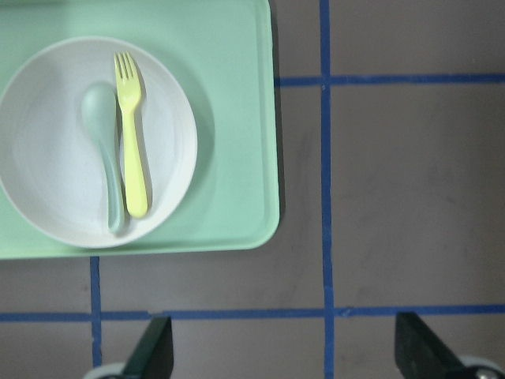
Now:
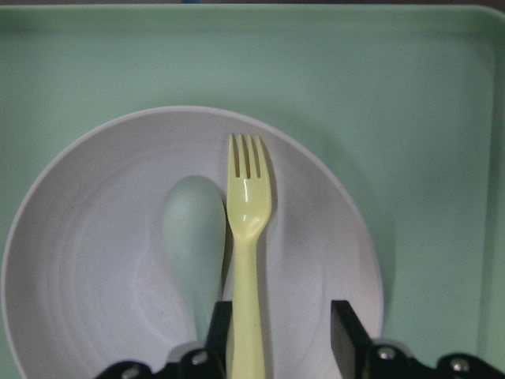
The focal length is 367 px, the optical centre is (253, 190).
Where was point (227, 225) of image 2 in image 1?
[118, 106]
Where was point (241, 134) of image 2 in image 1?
[119, 51]
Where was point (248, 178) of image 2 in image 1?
[127, 77]
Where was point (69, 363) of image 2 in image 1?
[31, 190]
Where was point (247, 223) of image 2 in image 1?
[128, 103]
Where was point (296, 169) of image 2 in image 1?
[151, 70]
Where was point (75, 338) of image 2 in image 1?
[34, 178]
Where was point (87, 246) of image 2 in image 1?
[39, 126]
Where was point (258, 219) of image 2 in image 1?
[134, 101]
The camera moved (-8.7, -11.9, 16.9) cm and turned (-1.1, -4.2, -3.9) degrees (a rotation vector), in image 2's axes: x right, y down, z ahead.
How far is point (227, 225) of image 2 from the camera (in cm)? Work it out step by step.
Same point in image 1: (118, 106)
Lens distortion: small
Corrected for the turn = (118, 106) rotated by (1.1, 4.2, 3.9) degrees = (153, 93)
Shift in y = 93 - 225 = -132 px
Pixels from centre = 93 - 190 = -97 px
Depth = (focal length · move down - pixels from centre · move ahead) / shift = (367 · (-11.9) - (-97) · 16.9) / (-132) = (-4367.3 - (-1639.3)) / (-132) = -2728 / (-132) = 20.7 cm
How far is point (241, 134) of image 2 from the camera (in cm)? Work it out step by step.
Same point in image 1: (119, 51)
Lens distortion: small
Corrected for the turn = (119, 51) rotated by (1.1, 4.2, 3.9) degrees = (158, 38)
Shift in y = 38 - 134 = -96 px
Pixels from centre = 38 - 190 = -152 px
Depth = (focal length · move down - pixels from centre · move ahead) / shift = (367 · (-11.9) - (-152) · 16.9) / (-96) = (-4367.3 - (-2568.8)) / (-96) = -1798.5 / (-96) = 18.7 cm
